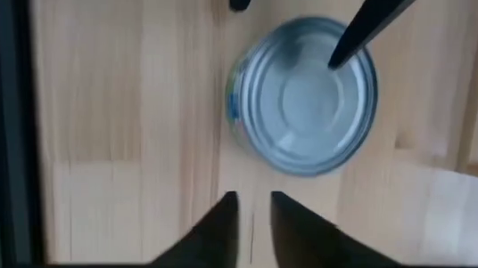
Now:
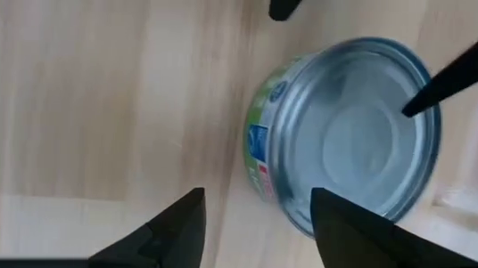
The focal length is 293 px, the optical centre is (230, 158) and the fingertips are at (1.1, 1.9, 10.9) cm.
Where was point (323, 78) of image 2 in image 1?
[276, 51]
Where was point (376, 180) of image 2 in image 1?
[329, 125]
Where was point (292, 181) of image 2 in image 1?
[262, 131]
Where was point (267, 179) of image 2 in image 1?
[242, 131]
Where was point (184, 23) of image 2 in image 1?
[168, 23]
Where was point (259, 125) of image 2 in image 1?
[233, 93]
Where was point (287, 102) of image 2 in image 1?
[250, 73]
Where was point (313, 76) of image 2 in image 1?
[266, 51]
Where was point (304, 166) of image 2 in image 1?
[270, 119]
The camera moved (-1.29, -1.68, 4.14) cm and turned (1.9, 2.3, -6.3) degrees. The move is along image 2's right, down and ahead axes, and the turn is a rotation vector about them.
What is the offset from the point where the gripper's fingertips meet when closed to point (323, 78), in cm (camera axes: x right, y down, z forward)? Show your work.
In image 1: (276, 51)
Lens distortion: small
Without the rotation = (276, 51) rotated by (-1.9, -2.3, 6.3) degrees = (274, 67)
Disparity in x = 274 − 323 = -49 px
Pixels from centre = 274 − 230 = 44 px
Depth = (focal length × move right − pixels from centre × move ahead) ÷ disparity = (293 × (-1.29) − 44 × 4.14) ÷ (-49) = (-377.97 − 182.16) ÷ (-49) = -560.13 ÷ (-49) = 11.4 cm
Right of the camera = (x − centre x) × depth ÷ focal length = (323 − 230) × 11.4 ÷ 293 = 3.6 cm
Down from the camera = (y − centre y) × depth ÷ focal length = (78 − 158) × 11.4 ÷ 293 = -3.1 cm
From the fingertips = (right, down, depth) − fingertips = (3.6, -3.1, 11.4) − (1.1, 1.9, 10.9) = (2.5, -5.0, 0.5) cm
Between the fingers? no
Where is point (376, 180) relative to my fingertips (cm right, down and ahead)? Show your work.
In image 1: (329, 125)
Lens distortion: small
Without the rotation = (329, 125) rotated by (-1.9, -2.3, 6.3) degrees = (318, 145)
Disparity in x = 318 − 376 = -58 px
Pixels from centre = 318 − 230 = 88 px
Depth = (focal length × move right − pixels from centre × move ahead) ÷ disparity = (293 × (-1.29) − 88 × 4.14) ÷ (-58) = (-377.97 − 364.32) ÷ (-58) = -742.29 ÷ (-58) = 12.8 cm
Right of the camera = (x − centre x) × depth ÷ focal length = (376 − 230) × 12.8 ÷ 293 = 6.4 cm
Down from the camera = (y − centre y) × depth ÷ focal length = (180 − 158) × 12.8 ÷ 293 = 1.0 cm
From the fingertips = (right, down, depth) − fingertips = (6.4, 1.0, 12.8) − (1.1, 1.9, 10.9) = (5.3, -0.9, 1.9) cm
Between the fingers? no
